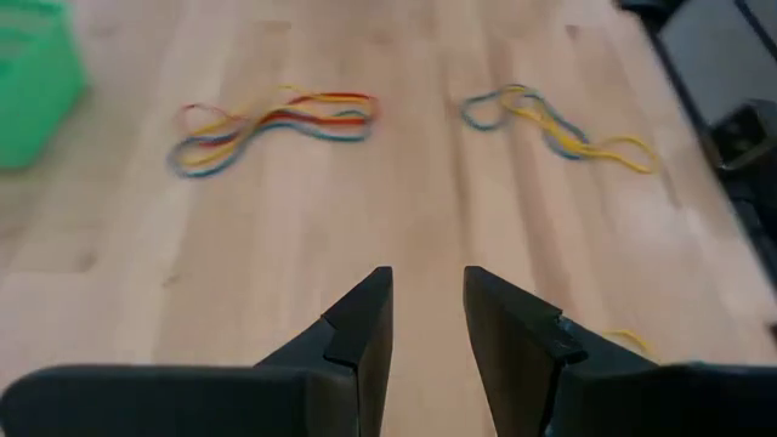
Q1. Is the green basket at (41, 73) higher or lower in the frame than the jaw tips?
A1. higher

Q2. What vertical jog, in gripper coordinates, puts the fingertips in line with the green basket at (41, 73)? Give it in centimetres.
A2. 6.0 up

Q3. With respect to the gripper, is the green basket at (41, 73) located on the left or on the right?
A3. left

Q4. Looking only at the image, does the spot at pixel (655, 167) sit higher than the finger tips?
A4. yes

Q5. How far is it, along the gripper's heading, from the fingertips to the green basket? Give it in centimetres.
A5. 17.3

